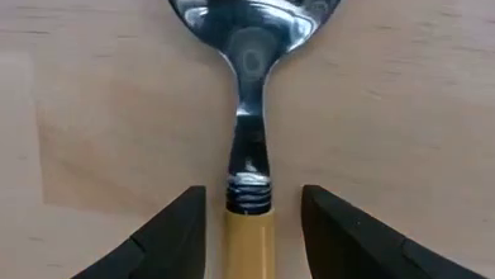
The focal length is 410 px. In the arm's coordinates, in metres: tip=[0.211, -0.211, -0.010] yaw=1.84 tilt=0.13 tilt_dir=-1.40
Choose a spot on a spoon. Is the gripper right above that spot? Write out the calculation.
Spoon: at (251, 53)
Where the gripper would land: (260, 206)
Gap right in the image ≈ -0.003 m
Gap up in the image ≈ 0.041 m
Image right, in the arm's axes = (cos(yaw), sin(yaw)) = (cos(1.84), sin(1.84)) = (-0.266, 0.964)
Image up, in the arm's axes = (-sin(yaw), cos(yaw)) = (-0.964, -0.266)
Move = gap right × image right + gap up × image up = -0.003 × (-0.266, 0.964) + 0.041 × (-0.964, -0.266) = (-0.039, -0.014) m
New position = tip + move = (0.211, -0.211) + (-0.039, -0.014) = (0.172, -0.225) m
Distance to move = √((-0.039)² + (-0.014)²) = 0.041 m
Lined up (within 0.02 m)? 0.041 ≥ 0.02, so no
